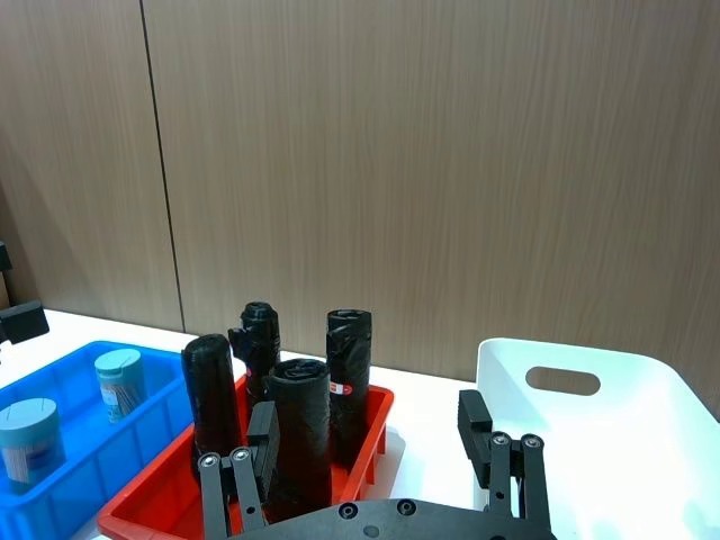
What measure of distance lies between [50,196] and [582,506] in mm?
878

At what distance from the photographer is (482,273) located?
1.890 ft

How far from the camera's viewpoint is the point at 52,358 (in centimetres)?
66.8

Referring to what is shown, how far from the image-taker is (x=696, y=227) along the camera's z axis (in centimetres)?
48.7

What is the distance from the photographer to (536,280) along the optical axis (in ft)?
1.83

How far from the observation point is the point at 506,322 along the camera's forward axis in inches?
23.06

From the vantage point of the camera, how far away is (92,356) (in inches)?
21.92

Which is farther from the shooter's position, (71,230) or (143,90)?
(71,230)

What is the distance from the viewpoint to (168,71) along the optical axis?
0.61m

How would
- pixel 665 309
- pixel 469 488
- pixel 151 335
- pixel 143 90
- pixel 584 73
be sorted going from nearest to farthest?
pixel 469 488
pixel 584 73
pixel 665 309
pixel 143 90
pixel 151 335

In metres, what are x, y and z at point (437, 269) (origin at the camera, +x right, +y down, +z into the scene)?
(0.106, -0.002, 0.592)

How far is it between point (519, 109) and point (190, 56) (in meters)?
0.44

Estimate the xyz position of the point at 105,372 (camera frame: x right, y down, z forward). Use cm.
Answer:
(-27.8, 11.3, 48.5)

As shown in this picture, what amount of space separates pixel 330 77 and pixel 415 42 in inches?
4.46

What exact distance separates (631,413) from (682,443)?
0.230 feet

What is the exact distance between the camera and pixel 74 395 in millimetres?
539

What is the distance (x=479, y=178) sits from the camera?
54.2 cm

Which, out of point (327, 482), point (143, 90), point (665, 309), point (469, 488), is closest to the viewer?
point (327, 482)

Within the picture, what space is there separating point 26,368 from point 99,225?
0.24 m

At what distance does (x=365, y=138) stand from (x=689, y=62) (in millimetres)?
352

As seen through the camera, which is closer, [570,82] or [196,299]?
[570,82]

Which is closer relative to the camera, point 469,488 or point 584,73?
point 469,488

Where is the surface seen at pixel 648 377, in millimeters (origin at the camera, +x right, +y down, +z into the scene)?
(306, 112, 462)
